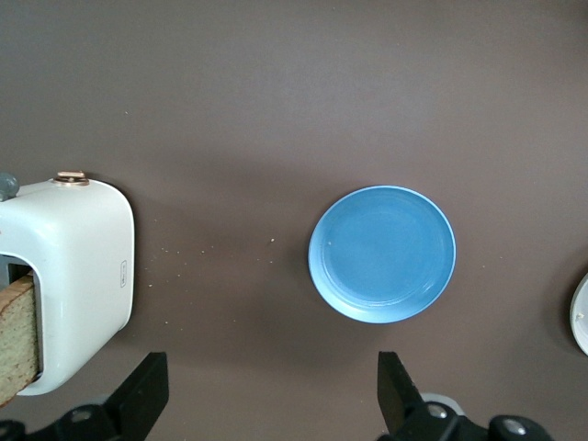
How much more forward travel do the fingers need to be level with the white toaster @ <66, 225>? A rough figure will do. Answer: About 0.21 metres.
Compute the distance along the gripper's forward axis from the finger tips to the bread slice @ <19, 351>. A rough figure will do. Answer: About 0.19 metres.
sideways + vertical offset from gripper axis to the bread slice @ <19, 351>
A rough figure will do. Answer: Left: 0.27 metres, then down: 0.08 metres.
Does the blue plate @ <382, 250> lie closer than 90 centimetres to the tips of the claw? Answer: Yes.
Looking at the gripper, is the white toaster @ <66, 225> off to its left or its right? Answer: Left.
